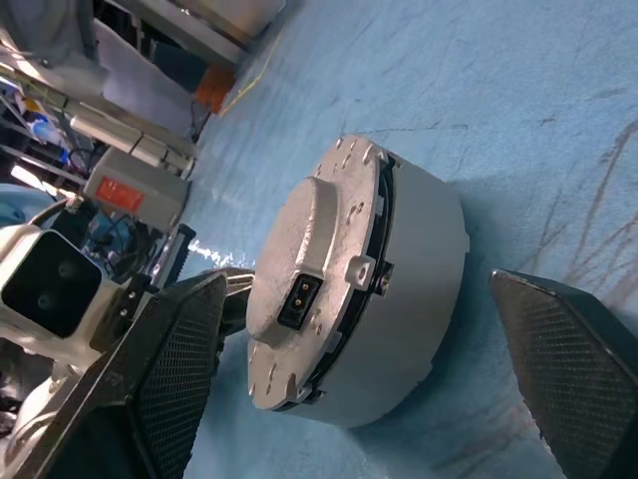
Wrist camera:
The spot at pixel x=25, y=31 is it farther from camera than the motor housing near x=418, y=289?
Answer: Yes.
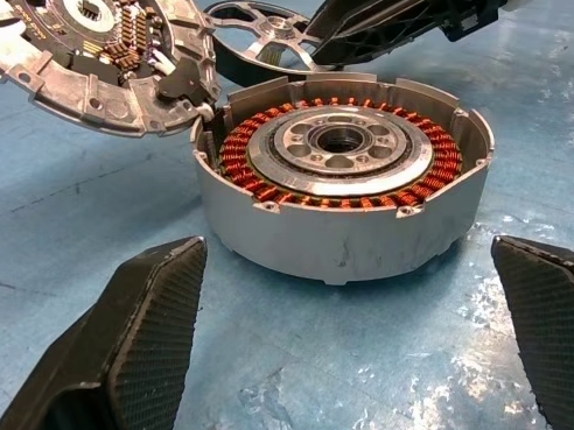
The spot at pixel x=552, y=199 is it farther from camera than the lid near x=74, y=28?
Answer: Yes.
